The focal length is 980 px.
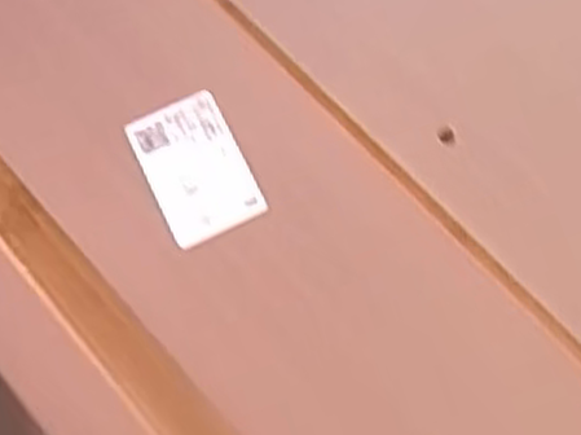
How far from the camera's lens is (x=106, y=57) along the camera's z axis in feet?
1.502

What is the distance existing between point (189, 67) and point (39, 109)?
0.237 ft

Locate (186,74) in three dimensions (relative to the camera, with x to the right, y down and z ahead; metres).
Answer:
(-0.048, -0.067, 0.450)

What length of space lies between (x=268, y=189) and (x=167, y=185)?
1.72 inches

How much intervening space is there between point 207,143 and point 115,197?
0.047 metres

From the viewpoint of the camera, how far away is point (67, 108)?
0.452 m

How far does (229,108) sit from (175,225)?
62 mm

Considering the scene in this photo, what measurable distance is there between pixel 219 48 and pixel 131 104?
4.8 centimetres

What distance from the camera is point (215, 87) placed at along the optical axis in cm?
44.6

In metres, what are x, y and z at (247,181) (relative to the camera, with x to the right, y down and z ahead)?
(-0.019, -0.016, 0.426)

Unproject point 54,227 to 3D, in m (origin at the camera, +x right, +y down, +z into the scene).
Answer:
(-0.103, 0.004, 0.433)

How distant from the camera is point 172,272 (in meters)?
0.419

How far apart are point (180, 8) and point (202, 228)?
4.45 inches

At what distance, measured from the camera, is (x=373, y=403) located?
402mm

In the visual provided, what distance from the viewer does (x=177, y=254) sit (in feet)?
1.377

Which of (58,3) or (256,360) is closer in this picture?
(256,360)

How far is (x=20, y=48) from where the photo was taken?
463mm

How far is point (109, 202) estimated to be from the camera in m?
0.434

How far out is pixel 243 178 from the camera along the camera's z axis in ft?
1.398
